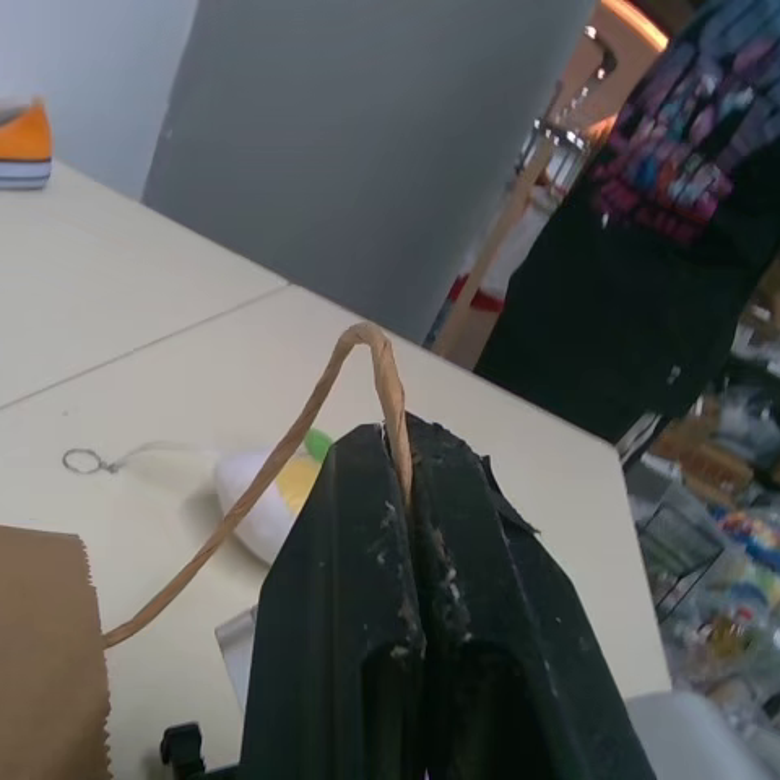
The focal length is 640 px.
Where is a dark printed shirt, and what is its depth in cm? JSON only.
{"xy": [697, 210], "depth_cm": 81.5}
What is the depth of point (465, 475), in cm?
7.4
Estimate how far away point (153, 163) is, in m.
0.945
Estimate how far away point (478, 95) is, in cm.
89.9
